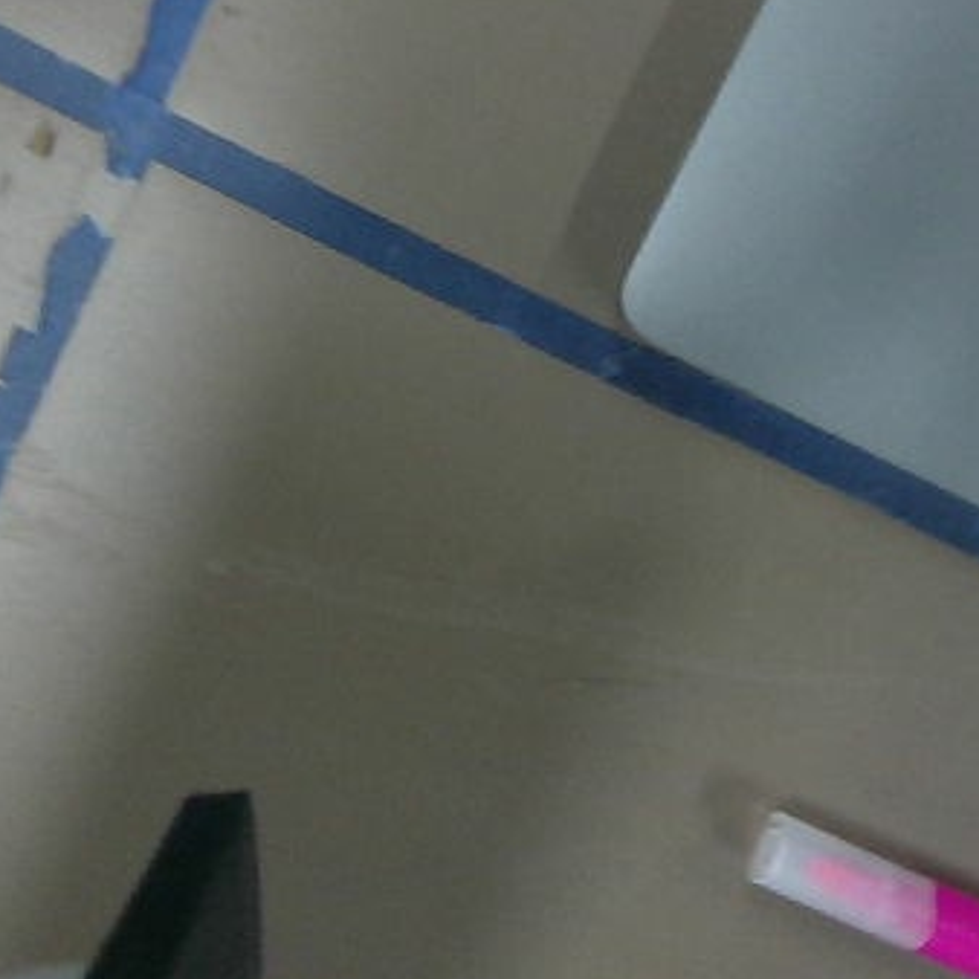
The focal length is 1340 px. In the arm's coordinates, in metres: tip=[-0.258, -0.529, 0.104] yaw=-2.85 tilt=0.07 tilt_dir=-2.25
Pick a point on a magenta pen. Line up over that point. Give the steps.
Magenta pen: at (812, 867)
Where the gripper would land: (582, 575)
Error right in the image ≈ 0.046 m
Error up in the image ≈ -0.061 m
Image right, in the arm's axes = (cos(yaw), sin(yaw)) = (cos(-2.85), sin(-2.85)) = (-0.958, -0.287)
Image up, in the arm's axes = (-sin(yaw), cos(yaw)) = (0.287, -0.958)
Move = error right × image right + error up × image up = 0.046 × (-0.958, -0.287) + (-0.061) × (0.287, -0.958) = (-0.062, 0.045) m
Goal = tip + move = (-0.258, -0.529) + (-0.062, 0.045) = (-0.320, -0.484) m
Length of the move = √((-0.062)² + 0.045²) = 0.077 m
Already lined up (within 0.02 m)? 0.077 ≥ 0.02, so no
